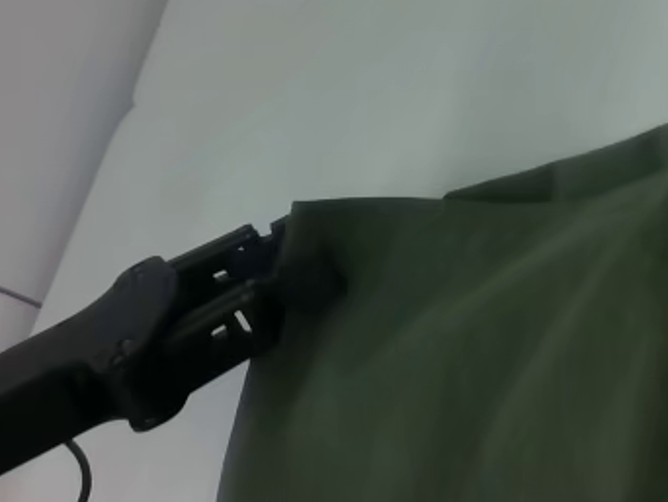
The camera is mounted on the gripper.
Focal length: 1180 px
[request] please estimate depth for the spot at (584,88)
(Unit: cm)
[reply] 40.3
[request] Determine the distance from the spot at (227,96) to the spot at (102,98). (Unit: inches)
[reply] 9.4
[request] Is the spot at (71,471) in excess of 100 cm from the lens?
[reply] no
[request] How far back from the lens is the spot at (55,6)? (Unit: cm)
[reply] 91.6
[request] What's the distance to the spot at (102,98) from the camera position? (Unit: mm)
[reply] 931
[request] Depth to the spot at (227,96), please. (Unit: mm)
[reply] 723
